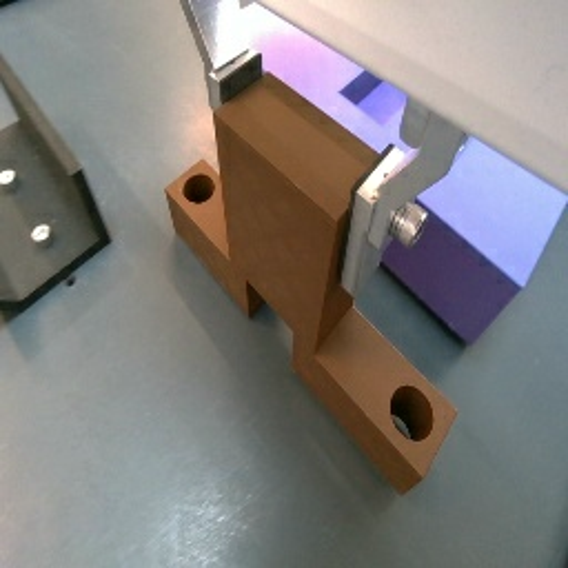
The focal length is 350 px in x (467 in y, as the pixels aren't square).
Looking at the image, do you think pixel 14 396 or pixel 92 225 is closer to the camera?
pixel 14 396

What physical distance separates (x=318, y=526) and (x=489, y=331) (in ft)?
0.455

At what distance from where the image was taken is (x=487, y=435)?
187mm

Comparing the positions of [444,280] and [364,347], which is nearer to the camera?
[364,347]

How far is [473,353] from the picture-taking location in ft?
0.679

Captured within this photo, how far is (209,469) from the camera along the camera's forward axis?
0.566 ft

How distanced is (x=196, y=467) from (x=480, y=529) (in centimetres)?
14.1

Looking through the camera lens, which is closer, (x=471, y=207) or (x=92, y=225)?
(x=471, y=207)

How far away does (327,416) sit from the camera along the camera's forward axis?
0.612ft

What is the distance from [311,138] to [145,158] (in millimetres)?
180

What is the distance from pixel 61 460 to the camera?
0.559 feet

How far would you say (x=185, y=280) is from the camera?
0.714 ft

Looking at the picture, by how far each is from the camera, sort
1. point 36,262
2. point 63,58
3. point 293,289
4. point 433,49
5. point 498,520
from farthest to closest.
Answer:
point 63,58 > point 36,262 > point 498,520 > point 293,289 > point 433,49

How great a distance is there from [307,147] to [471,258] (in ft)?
0.347

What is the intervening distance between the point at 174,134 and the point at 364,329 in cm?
19.3

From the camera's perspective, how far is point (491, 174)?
194 mm

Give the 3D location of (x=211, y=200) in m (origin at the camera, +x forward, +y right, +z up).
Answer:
(0.208, -0.039, 0.037)

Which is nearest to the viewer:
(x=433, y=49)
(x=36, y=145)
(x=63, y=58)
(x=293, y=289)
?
(x=433, y=49)

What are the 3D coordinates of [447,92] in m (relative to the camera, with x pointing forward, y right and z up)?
(0.069, 0.034, 0.029)

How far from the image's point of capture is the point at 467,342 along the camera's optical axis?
20.2 centimetres

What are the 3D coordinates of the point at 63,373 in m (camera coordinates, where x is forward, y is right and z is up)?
(0.188, -0.118, -0.037)

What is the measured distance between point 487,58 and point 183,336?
176 millimetres

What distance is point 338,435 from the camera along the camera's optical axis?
18.3 centimetres
